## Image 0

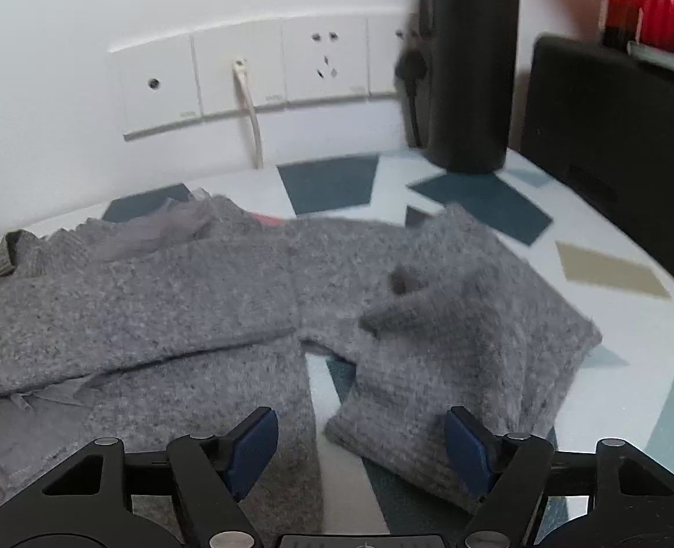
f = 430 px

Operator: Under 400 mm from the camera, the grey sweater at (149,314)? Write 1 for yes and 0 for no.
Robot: 1
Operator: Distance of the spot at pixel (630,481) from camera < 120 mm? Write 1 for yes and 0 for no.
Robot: 1
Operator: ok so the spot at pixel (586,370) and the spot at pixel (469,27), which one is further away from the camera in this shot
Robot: The spot at pixel (469,27)
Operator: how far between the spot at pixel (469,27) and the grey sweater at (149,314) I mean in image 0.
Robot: 337 mm
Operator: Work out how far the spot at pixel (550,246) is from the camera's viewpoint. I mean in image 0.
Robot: 295 mm
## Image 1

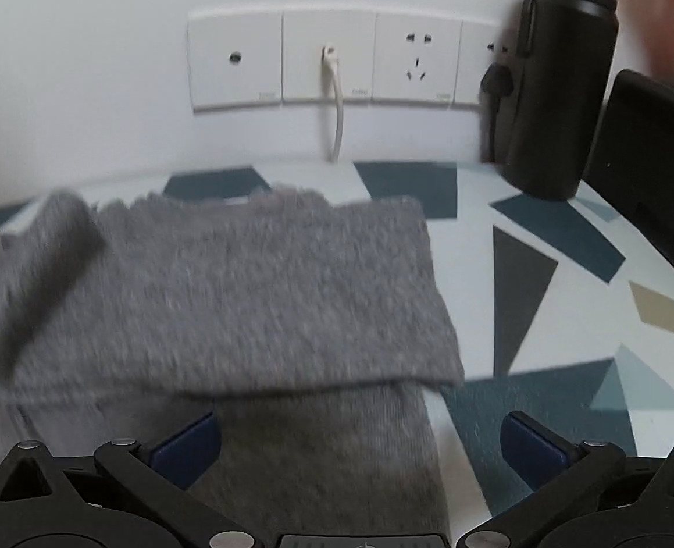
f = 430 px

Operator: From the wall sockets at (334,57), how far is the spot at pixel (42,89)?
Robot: 292 mm
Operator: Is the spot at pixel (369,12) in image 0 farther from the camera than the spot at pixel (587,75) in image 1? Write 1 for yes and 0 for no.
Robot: 1
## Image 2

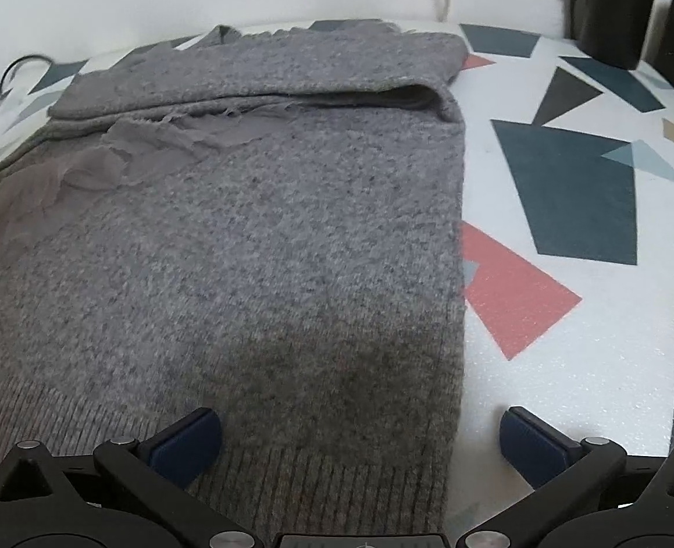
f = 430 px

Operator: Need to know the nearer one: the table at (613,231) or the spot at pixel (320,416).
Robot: The spot at pixel (320,416)
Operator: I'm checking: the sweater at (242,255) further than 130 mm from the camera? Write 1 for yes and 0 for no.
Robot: 1
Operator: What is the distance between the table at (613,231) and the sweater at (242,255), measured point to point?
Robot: 203 mm
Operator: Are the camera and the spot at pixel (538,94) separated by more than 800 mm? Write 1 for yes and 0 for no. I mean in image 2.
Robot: 0
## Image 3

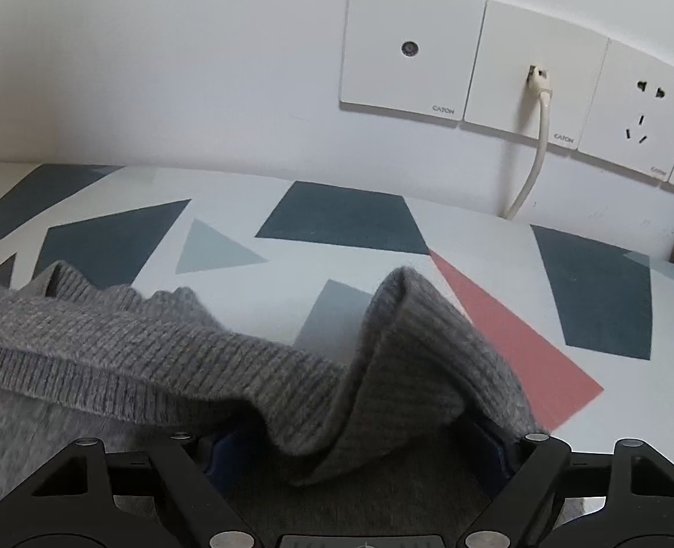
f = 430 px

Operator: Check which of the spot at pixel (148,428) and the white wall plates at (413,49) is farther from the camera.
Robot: The white wall plates at (413,49)
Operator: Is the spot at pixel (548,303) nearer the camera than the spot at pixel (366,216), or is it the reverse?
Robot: The spot at pixel (548,303)
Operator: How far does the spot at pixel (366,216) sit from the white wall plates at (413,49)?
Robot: 119 mm
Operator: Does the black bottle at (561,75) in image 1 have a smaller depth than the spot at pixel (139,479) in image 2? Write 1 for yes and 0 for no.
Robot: 0
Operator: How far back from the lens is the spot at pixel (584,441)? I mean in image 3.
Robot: 168 mm
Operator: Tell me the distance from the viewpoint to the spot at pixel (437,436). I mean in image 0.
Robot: 151 mm
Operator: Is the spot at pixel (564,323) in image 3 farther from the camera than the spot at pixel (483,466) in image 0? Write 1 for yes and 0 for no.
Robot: 1
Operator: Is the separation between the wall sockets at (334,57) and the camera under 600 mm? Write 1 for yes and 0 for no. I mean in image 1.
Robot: 1
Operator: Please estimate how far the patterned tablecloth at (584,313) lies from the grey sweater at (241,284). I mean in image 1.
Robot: 219 mm
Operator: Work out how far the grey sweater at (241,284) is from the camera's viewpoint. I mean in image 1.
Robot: 230 mm
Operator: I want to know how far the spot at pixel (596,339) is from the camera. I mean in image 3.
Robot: 219 mm
